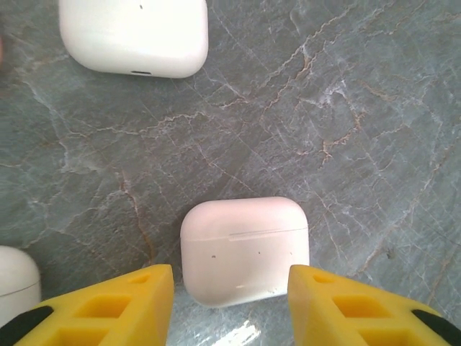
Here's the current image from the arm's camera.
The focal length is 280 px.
**The lid at (264,215) from the white charging case at (142,37), distance, in centimeters?**
8.8

**Before I go further, how long is the lid at (264,215), in centimeters?**
5.5

**will need to grip the lid at (264,215), how wide is it
Use centimeters.**
1.5

**Work out how far the lid at (264,215) is from the camera's viewpoint. Use centimeters.**
12.2

